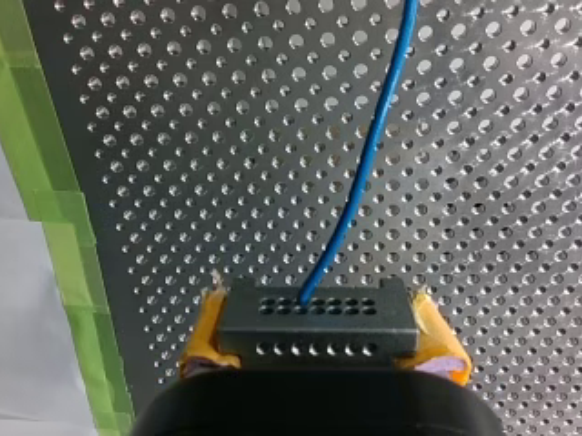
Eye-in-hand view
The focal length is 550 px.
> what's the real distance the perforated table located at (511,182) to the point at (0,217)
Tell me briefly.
About 0.389 m, straight-line.
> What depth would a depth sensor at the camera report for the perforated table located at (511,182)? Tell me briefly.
Somewhere near 0.374 m.
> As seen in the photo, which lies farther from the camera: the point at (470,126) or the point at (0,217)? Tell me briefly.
The point at (0,217) is the more distant one.
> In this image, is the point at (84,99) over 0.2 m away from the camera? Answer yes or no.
yes
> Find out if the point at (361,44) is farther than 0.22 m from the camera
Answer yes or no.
yes
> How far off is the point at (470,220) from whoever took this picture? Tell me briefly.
0.391 m, roughly.
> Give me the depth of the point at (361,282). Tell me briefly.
Approximately 0.428 m.
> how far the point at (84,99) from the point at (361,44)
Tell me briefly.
I'd say 0.192 m.
